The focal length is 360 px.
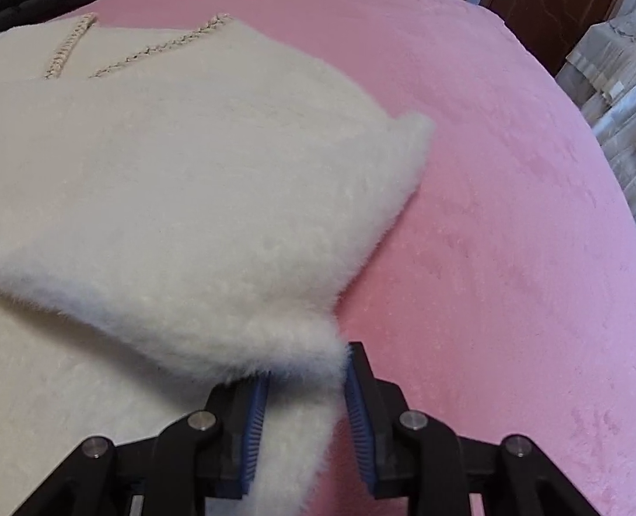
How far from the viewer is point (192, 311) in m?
0.099

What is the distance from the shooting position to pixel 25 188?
126 millimetres

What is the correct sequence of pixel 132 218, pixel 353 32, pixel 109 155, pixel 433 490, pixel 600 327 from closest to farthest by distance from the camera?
pixel 433 490 < pixel 132 218 < pixel 109 155 < pixel 600 327 < pixel 353 32

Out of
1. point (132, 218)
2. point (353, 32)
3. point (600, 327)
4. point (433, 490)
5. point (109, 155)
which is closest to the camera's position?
point (433, 490)

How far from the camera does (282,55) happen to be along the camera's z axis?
25.1 centimetres

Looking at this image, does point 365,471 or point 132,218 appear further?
point 132,218

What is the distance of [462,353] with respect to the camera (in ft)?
0.470

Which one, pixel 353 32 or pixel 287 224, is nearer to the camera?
pixel 287 224

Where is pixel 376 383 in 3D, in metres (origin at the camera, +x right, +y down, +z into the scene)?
(0.016, 0.035, 0.092)

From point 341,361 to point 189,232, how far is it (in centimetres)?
7.0

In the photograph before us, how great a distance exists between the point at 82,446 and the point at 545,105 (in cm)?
53.5

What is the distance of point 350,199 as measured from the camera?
14.5cm

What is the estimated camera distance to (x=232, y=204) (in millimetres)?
137

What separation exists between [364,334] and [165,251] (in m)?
0.083

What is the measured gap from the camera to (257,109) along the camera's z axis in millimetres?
194

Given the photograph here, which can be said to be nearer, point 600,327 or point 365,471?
point 365,471

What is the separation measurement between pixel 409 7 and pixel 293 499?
2.554 feet

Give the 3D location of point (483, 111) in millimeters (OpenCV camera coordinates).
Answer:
(161, -141, 296)

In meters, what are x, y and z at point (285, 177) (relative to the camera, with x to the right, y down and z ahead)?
(-0.014, -0.035, 0.151)

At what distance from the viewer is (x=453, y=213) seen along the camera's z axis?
193 mm

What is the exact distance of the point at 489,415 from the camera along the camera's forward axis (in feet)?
0.422

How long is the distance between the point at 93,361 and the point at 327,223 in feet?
0.332

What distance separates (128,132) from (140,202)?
0.195 feet
